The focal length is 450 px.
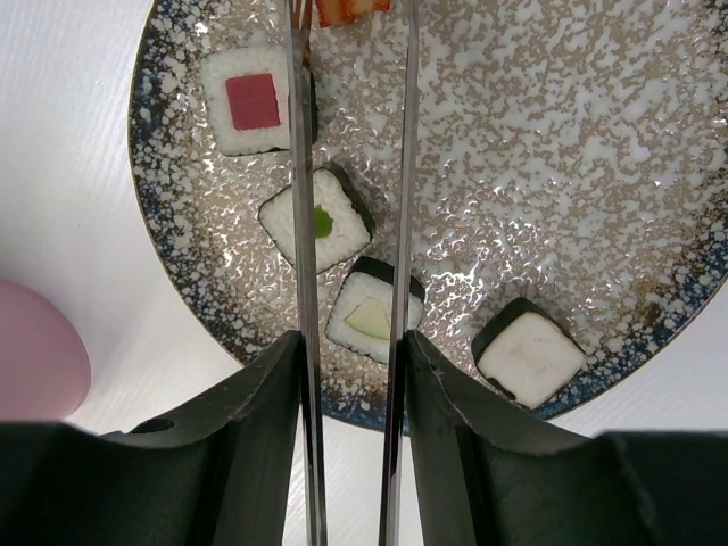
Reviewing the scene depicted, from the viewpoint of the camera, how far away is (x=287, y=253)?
0.674 ft

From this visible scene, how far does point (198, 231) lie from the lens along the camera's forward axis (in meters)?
0.229

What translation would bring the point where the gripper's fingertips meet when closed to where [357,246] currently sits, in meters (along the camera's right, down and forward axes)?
(0.001, -0.034, 0.053)

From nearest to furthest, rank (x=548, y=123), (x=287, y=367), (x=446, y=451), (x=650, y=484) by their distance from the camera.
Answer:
(x=650, y=484), (x=446, y=451), (x=287, y=367), (x=548, y=123)

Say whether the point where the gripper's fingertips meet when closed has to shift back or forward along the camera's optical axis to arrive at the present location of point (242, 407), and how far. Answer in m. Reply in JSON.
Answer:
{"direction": "back", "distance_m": 0.066}

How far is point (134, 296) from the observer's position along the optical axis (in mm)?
259

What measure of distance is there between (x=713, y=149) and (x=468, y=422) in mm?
185

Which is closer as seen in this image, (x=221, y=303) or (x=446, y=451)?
(x=446, y=451)

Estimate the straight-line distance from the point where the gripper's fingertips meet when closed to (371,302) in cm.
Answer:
6.1

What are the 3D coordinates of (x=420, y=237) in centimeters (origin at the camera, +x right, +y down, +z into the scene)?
(2.8, -1.9, 21.8)

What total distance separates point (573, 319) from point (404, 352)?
0.123 m

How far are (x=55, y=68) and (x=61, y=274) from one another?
0.373 feet

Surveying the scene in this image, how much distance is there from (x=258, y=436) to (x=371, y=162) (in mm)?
155

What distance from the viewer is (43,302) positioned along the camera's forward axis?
0.268 m

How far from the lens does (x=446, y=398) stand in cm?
8.9

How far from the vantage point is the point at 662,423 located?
0.242 m

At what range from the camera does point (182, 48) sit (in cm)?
19.5

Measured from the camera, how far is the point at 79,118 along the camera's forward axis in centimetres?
22.6

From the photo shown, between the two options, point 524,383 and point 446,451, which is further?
point 524,383

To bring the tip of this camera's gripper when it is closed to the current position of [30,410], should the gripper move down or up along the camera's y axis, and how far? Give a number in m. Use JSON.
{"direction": "down", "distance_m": 0.053}

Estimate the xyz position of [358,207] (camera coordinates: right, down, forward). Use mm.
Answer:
(-2, -31, 200)

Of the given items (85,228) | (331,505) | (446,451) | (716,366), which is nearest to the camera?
(446,451)

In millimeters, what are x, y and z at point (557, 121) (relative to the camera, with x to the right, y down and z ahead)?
(84, -68, 192)

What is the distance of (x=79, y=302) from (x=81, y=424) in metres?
0.097

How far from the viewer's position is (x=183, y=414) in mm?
79

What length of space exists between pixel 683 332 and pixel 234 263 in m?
0.232
